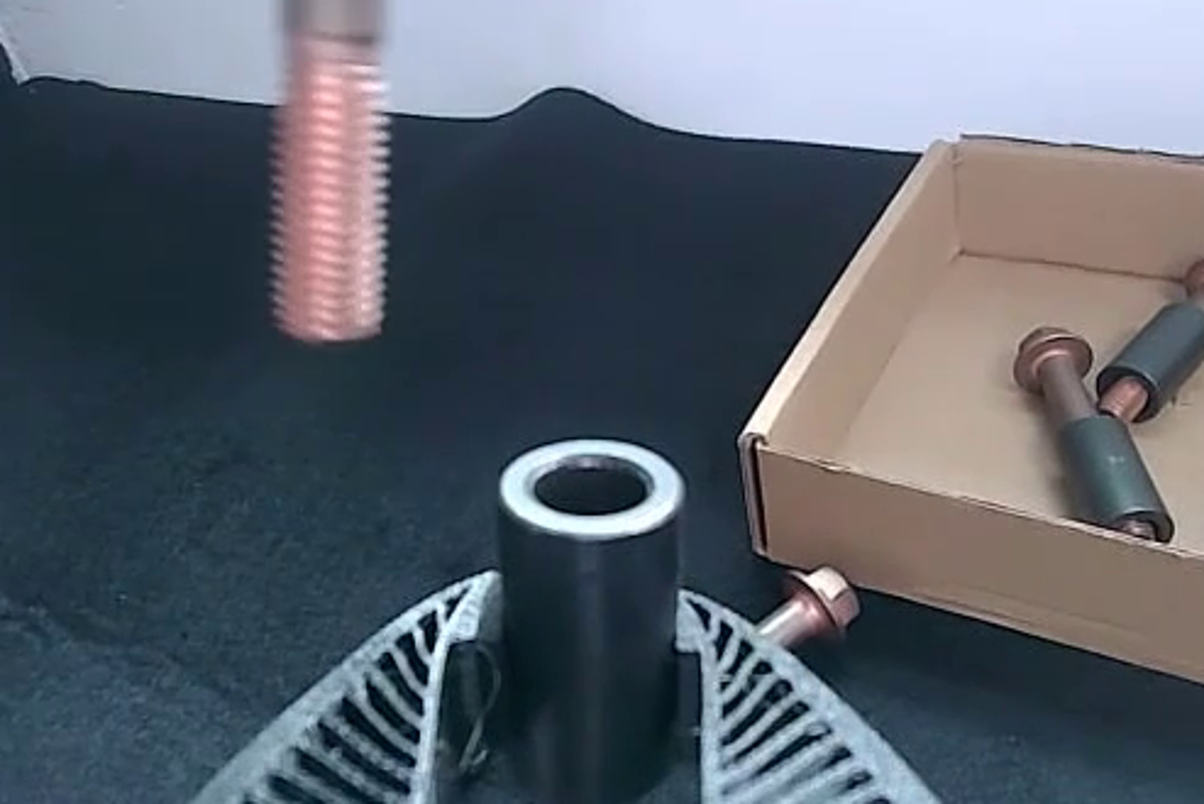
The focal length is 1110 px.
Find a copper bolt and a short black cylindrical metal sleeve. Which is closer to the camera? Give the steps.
Copper bolt: pixel (819, 609), depth ≈ 24.9 cm
Short black cylindrical metal sleeve: pixel (570, 719), depth ≈ 12.2 cm
Depths: 12.2 < 24.9
Closer to the camera: short black cylindrical metal sleeve
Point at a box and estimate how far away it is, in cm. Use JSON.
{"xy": [1014, 235], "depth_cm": 35.1}
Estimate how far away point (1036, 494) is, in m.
0.279
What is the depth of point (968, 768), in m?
0.231
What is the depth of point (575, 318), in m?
0.374
